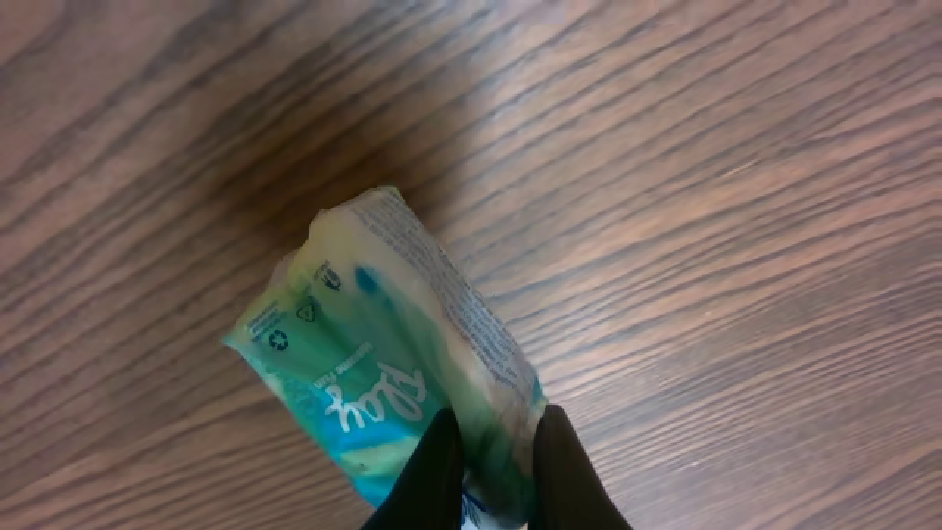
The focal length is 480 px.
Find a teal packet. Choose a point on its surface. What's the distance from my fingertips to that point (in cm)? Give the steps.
Where the fingertips would meet: pixel (468, 435), depth ≈ 9.5 cm
Teal packet: pixel (371, 337), depth ≈ 9.0 cm
Ahead = object depth - fingertip depth = 9.0 - 9.5 = -0.5 cm
Right of the fingertips ≈ -1.8 cm
Down from the fingertips ≈ -2.0 cm
Total distance = √(ahead² + right² + down²) = √((-0.5)² + (-1.8)² + (-2.0)²) = 2.7 cm
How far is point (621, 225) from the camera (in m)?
0.16
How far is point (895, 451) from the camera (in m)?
0.22
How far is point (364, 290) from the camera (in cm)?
8.9
